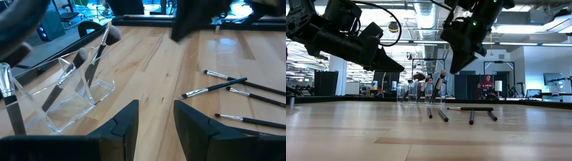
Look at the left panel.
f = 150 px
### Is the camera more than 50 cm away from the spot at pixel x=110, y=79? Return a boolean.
false

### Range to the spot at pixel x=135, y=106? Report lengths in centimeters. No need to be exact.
It's about 9 cm away.

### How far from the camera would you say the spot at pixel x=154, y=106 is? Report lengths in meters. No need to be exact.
Close to 0.24 m.

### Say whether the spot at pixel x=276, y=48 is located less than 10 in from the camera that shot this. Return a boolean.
false

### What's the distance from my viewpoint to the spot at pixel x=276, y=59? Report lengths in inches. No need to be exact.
It's 13 in away.

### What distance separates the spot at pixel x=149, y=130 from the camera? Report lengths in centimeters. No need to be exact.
Around 21 cm.

